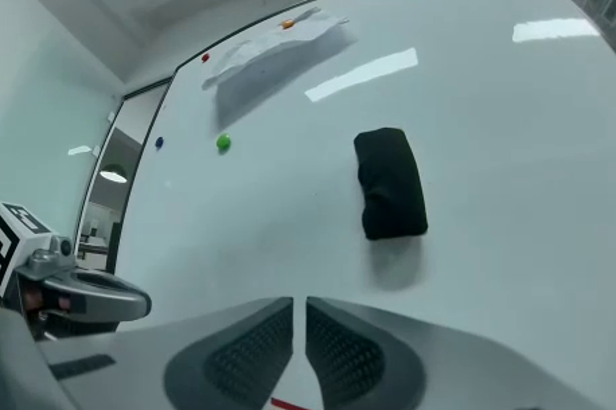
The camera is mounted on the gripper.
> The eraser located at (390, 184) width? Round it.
6 cm.
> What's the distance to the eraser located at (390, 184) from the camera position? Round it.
17 cm.
